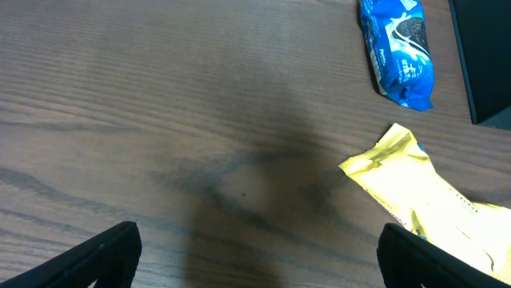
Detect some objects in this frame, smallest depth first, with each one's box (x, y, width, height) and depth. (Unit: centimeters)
1. yellow snack wrapper: [339, 124, 172, 160]; 18.3 cm
2. blue snack package: [360, 0, 74, 111]; 22.5 cm
3. black box: [450, 0, 61, 130]; 24.3 cm

